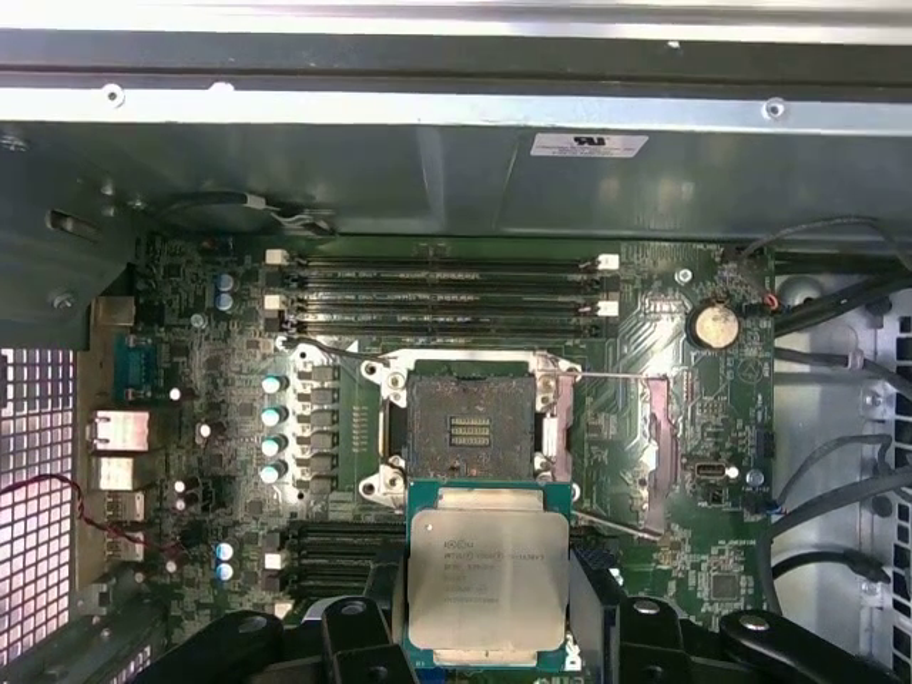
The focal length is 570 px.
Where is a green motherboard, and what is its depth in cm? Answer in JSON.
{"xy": [215, 472], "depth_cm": 26.7}
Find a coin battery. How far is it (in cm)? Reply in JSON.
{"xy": [713, 325], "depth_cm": 26.2}
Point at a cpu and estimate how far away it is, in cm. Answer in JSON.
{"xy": [488, 584], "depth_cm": 15.2}
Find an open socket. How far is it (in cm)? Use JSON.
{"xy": [470, 425], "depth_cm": 26.4}
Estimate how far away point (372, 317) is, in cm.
26.7
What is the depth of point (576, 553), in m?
0.15
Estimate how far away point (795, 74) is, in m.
0.12
